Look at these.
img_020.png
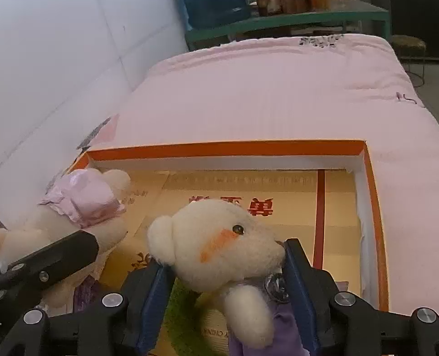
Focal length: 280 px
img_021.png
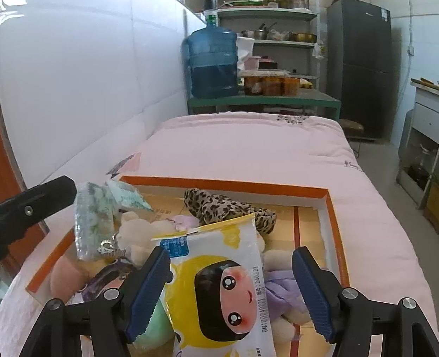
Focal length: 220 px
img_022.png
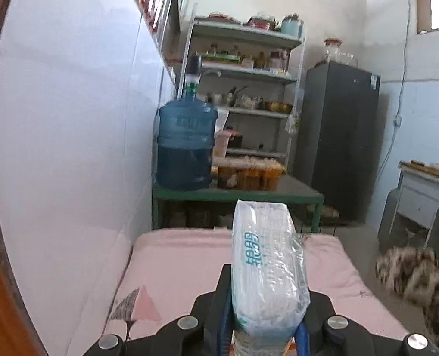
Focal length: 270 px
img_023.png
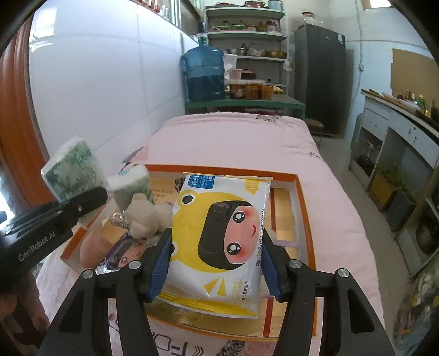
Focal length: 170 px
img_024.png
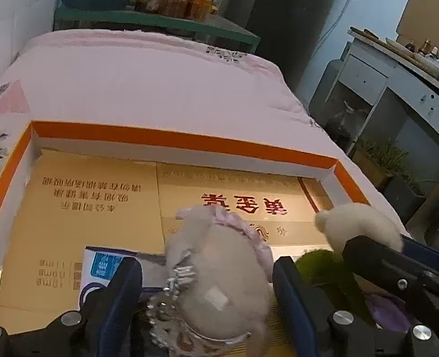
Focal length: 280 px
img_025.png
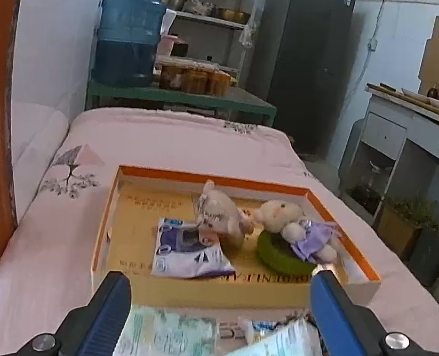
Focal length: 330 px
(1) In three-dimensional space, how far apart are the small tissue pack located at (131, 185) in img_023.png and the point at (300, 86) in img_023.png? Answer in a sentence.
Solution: As the crow flies, the small tissue pack located at (131, 185) in img_023.png to the point at (300, 86) in img_023.png is 224.3 centimeters.
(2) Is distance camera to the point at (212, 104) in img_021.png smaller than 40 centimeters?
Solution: no
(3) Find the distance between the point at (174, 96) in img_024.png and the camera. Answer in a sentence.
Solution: Seen from the camera, the point at (174, 96) in img_024.png lies at a depth of 36.3 centimeters.
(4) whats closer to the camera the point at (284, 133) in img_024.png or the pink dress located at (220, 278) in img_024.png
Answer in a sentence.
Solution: Depth-wise, of the point at (284, 133) in img_024.png and the pink dress located at (220, 278) in img_024.png, the nearer is the pink dress located at (220, 278) in img_024.png.
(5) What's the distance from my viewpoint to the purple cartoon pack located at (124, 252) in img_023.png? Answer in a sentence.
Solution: From the lens, the purple cartoon pack located at (124, 252) in img_023.png is about 15.2 centimeters away.
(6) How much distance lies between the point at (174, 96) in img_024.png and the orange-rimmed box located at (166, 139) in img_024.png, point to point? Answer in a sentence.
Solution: Measured point to point, the point at (174, 96) in img_024.png and the orange-rimmed box located at (166, 139) in img_024.png are 15.7 centimeters apart.
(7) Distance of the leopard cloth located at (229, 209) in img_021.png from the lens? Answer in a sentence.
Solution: Along the camera's viewing axis, the leopard cloth located at (229, 209) in img_021.png is 18.1 centimeters out.
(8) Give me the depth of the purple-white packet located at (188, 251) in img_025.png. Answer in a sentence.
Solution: From where the picture was taken, the purple-white packet located at (188, 251) in img_025.png is about 30.1 centimeters away.
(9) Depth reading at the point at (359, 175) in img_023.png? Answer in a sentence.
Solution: The distance between the camera and the point at (359, 175) in img_023.png comes out to 109.5 centimeters.
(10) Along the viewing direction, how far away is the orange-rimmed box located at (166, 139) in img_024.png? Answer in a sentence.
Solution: From the look of it, the orange-rimmed box located at (166, 139) in img_024.png is 22.7 centimeters from the camera.
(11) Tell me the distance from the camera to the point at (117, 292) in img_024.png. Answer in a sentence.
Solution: Looking through the camera, the point at (117, 292) in img_024.png is about 8.4 centimeters away.
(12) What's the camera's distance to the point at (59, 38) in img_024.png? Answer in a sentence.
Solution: From where the picture was taken, the point at (59, 38) in img_024.png is about 42.9 centimeters away.
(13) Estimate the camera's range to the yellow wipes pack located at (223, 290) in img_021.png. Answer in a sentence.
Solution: Seen from the camera, the yellow wipes pack located at (223, 290) in img_021.png lies at a depth of 12.1 centimeters.
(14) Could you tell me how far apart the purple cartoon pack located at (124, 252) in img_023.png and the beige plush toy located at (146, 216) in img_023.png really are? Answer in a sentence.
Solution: In the real scene, the purple cartoon pack located at (124, 252) in img_023.png and the beige plush toy located at (146, 216) in img_023.png are separated by 4.8 centimeters, point to point.
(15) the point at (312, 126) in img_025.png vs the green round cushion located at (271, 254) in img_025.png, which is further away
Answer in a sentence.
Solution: Checking the point at (312, 126) in img_025.png against the green round cushion located at (271, 254) in img_025.png, the farther from the camera turns out to be the point at (312, 126) in img_025.png.
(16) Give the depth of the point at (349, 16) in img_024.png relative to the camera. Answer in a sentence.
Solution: The point at (349, 16) in img_024.png is at a depth of 184.0 centimeters.
